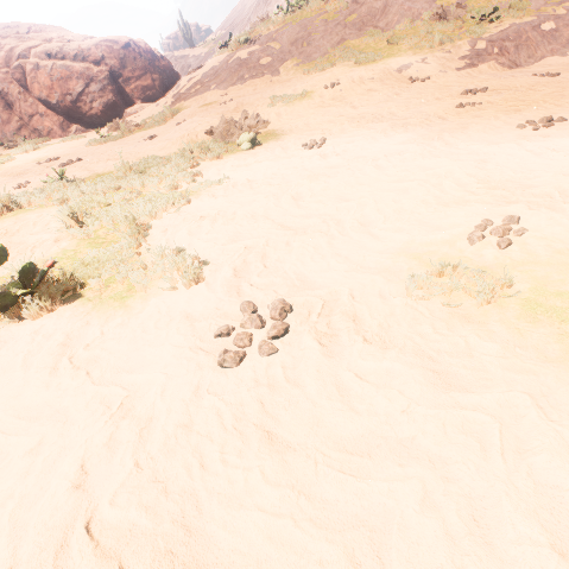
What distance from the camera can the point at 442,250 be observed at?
10.1 feet

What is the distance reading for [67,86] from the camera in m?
17.6

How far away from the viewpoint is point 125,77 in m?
17.8

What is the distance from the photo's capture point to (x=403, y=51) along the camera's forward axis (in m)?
12.5

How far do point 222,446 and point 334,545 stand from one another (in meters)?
0.71

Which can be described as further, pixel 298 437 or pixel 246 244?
pixel 246 244

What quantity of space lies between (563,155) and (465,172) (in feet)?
4.12

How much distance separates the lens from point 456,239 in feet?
10.4

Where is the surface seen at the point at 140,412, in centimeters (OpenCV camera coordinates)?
(-78, 71, 209)

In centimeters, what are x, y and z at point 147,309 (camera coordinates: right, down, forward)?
(-109, 21, 312)

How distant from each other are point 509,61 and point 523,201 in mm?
10883

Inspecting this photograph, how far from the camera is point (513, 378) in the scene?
1.81 m

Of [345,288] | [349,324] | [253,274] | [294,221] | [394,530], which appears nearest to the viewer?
[394,530]

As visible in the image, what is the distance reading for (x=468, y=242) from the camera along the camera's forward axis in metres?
3.13

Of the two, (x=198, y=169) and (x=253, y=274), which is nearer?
(x=253, y=274)

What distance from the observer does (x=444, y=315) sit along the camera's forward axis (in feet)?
7.76

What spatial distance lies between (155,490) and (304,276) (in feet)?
6.41

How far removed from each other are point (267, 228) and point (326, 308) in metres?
1.79

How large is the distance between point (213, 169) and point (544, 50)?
11478mm

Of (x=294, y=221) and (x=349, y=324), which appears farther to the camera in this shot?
(x=294, y=221)

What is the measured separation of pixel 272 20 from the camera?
54.6 feet

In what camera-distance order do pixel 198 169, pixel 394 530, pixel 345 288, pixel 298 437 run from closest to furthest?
pixel 394 530 → pixel 298 437 → pixel 345 288 → pixel 198 169

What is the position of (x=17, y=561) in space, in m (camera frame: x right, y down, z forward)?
(-1.08, 1.13, 1.53)
